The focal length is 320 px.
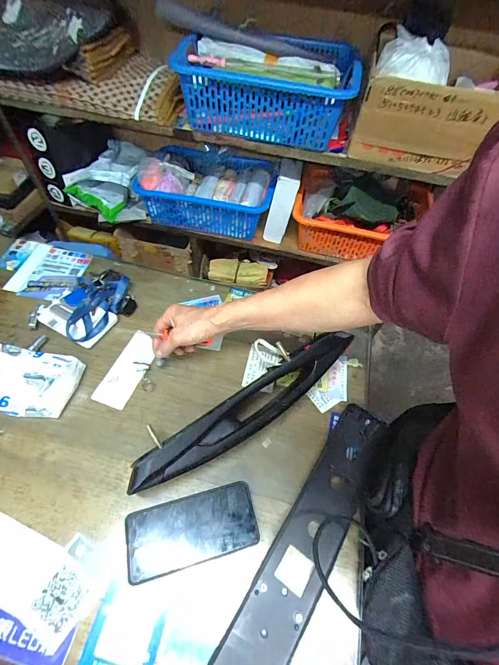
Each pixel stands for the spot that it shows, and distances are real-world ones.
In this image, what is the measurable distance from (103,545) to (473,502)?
421 mm

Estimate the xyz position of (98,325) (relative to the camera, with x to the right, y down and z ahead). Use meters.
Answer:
(-0.266, -0.012, 0.563)

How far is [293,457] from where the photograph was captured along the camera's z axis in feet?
1.578

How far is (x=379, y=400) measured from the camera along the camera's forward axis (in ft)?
5.045

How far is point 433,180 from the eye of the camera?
0.948 metres

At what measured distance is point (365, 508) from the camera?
434 millimetres

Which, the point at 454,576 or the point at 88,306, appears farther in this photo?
the point at 88,306

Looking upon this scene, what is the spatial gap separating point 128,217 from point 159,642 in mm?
1289

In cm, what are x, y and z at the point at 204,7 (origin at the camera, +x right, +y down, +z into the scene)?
(-15.6, -112.4, 110.2)

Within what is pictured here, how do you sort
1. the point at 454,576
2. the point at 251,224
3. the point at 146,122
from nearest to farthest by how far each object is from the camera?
the point at 454,576 < the point at 146,122 < the point at 251,224

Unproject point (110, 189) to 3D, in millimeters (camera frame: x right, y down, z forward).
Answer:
(-549, -566, 1258)

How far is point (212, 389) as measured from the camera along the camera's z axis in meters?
0.542

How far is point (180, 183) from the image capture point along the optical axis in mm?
1192

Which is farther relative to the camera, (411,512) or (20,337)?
(20,337)

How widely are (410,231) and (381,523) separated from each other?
352 mm

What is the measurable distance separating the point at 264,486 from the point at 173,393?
20.5 centimetres

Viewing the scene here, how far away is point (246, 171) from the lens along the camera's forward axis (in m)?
1.241

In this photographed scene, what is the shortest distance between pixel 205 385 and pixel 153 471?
176 mm

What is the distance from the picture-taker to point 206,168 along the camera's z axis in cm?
129.1

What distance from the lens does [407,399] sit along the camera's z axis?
152.1 cm

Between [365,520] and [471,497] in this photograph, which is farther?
[365,520]

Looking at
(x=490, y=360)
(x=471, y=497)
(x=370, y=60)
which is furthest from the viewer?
(x=370, y=60)

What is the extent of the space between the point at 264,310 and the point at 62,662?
0.463 m
